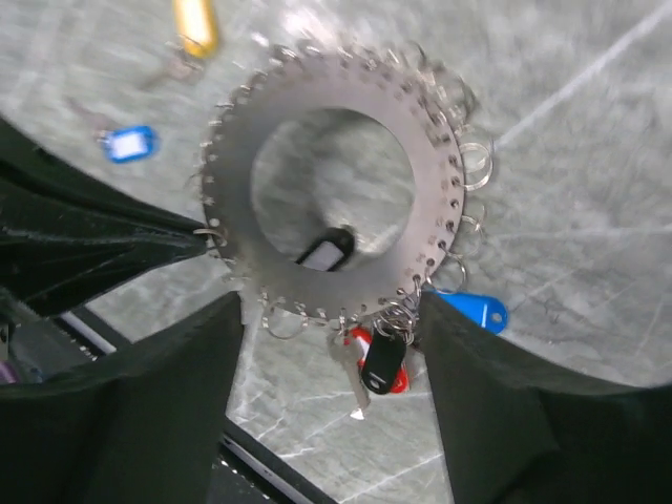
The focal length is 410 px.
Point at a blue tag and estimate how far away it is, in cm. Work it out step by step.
Position in the image: (129, 144)
Edges: (127, 129), (134, 159)
Span in pixels = sqrt((134 - 127)^2 + (159 - 129)^2) = 31 px
Real span: about 2.2 cm
Distance = focal length * real span / span in pixels = 410 * 2.2 / 31 = 29.1 cm
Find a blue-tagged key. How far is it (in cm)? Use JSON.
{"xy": [486, 310], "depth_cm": 22.2}
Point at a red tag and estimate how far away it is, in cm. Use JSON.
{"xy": [362, 336], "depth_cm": 25.3}
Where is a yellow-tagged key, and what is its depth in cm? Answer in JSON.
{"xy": [194, 15], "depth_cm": 25.7}
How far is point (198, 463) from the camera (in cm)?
10.4
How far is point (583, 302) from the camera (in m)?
0.21
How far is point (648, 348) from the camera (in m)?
0.20
